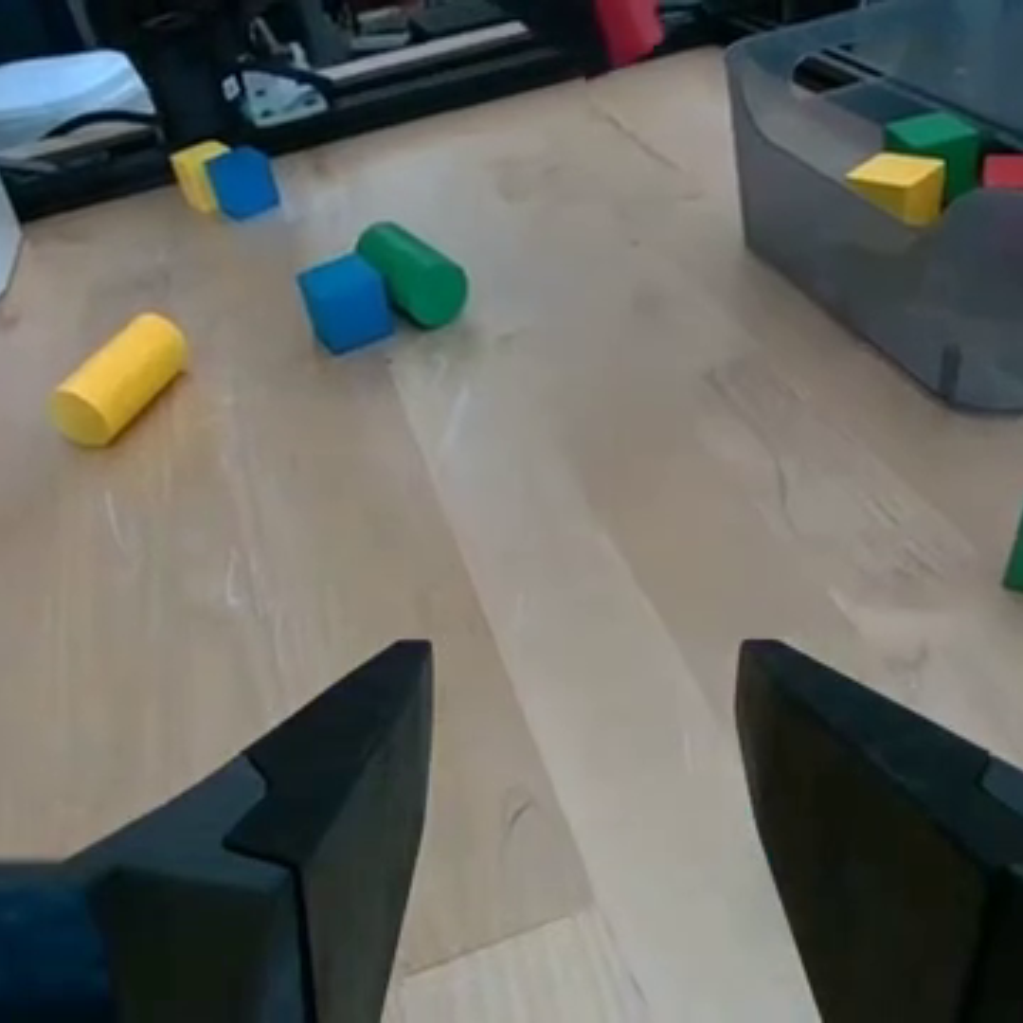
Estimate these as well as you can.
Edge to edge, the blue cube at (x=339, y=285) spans 36 mm.
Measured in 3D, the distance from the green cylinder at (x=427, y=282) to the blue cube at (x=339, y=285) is 38 mm.
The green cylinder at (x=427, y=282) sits 400 mm from the camera.
